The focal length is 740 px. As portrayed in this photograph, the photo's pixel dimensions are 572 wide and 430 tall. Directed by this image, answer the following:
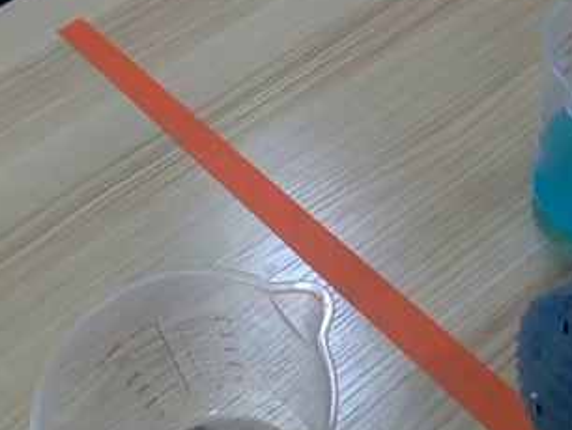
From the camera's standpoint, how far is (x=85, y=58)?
0.470 m

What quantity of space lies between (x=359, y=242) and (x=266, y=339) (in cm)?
11.1

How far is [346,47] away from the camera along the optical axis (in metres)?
0.445

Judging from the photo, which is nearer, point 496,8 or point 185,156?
point 185,156

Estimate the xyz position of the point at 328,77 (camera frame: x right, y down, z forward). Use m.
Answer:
(0.022, -0.076, 0.430)

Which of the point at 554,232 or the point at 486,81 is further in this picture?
the point at 486,81

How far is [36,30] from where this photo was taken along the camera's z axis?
497mm

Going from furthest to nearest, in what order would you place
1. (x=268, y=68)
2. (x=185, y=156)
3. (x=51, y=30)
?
(x=51, y=30) > (x=268, y=68) > (x=185, y=156)

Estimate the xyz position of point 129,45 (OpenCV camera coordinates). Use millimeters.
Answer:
(-101, -108, 473)

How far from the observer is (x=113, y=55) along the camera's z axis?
1.540ft

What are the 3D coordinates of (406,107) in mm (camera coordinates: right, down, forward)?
(62, -56, 408)

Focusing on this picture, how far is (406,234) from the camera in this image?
13.93 inches

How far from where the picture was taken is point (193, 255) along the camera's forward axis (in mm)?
359

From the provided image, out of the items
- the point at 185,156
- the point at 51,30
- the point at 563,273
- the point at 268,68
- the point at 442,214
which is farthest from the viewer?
the point at 51,30

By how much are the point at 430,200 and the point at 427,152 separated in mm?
32

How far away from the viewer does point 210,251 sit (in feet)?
1.178

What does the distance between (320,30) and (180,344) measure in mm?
256

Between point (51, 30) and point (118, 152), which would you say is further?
point (51, 30)

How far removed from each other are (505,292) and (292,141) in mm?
136

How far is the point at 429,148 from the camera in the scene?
1.271ft

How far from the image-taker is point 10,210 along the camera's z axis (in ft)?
1.283

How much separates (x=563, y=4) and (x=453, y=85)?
10.6 cm

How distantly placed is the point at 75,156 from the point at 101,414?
8.00 inches
